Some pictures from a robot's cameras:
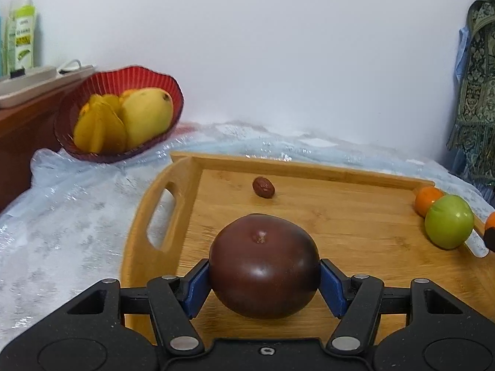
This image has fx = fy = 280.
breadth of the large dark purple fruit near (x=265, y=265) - 6 cm
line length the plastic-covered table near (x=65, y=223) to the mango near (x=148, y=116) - 18 cm
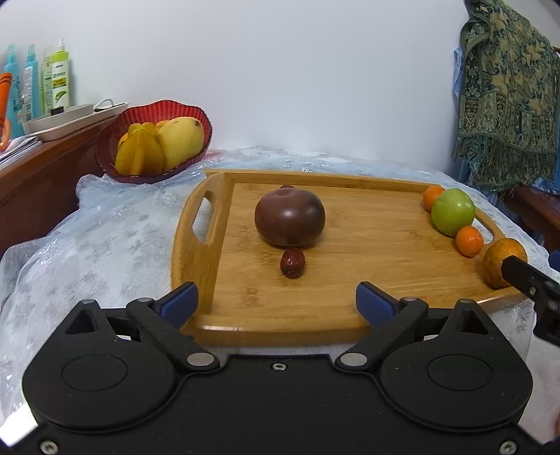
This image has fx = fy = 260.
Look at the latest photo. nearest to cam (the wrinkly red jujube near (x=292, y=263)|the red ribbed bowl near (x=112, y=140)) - the wrinkly red jujube
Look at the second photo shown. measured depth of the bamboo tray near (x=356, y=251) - 25 cm
